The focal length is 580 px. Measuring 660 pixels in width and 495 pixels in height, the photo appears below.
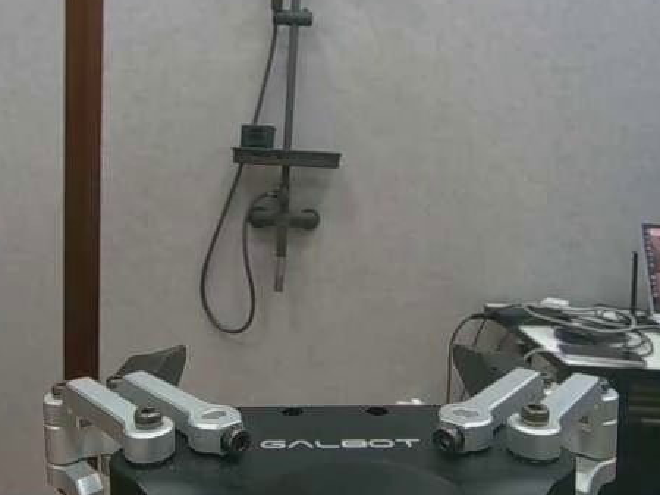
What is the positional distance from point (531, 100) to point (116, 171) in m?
1.138

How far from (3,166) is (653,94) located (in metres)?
1.774

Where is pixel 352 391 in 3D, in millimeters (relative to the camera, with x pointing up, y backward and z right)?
(-404, -1654, 62)

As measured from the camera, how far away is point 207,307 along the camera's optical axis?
1.594 m

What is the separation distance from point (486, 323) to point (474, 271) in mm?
146

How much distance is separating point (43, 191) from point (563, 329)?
135.9 cm

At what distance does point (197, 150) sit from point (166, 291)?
0.398 meters

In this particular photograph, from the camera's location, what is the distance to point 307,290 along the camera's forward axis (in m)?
1.607

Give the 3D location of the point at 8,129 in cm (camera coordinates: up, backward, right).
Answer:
(31.9, -150.0, -87.6)

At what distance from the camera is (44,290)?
156.3 centimetres

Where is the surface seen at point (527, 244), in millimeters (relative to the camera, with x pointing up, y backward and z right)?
(9, -1627, 540)

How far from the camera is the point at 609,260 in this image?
164.7 centimetres

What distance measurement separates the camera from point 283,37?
150.5cm

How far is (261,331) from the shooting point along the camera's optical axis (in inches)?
63.61

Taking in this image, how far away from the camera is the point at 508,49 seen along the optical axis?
61.11 inches

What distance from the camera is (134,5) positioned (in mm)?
1476

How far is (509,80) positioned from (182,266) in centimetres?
102.0

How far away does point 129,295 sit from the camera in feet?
5.179
